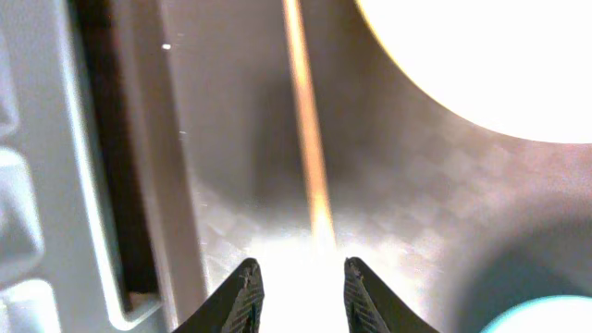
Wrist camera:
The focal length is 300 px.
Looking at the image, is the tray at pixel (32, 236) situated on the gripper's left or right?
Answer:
Left
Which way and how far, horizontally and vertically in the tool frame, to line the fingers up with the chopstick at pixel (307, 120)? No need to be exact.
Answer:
Right by 1 centimetre and up by 3 centimetres
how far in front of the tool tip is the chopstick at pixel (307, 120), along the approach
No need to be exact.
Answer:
6 centimetres
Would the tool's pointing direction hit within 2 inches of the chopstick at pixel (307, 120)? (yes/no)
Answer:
Yes
